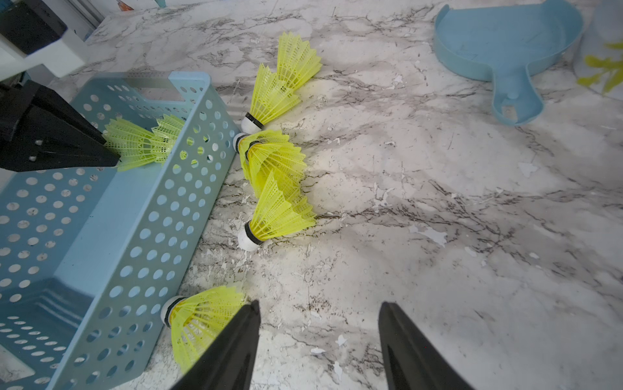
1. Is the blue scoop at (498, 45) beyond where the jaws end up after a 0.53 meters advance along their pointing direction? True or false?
false
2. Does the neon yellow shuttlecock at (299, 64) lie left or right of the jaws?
left
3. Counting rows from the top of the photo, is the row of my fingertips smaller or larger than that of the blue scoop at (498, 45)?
larger
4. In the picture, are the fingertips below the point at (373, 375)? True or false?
false
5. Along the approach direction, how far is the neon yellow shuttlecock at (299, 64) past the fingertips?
roughly 10.0 inches
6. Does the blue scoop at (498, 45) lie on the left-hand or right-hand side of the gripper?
right
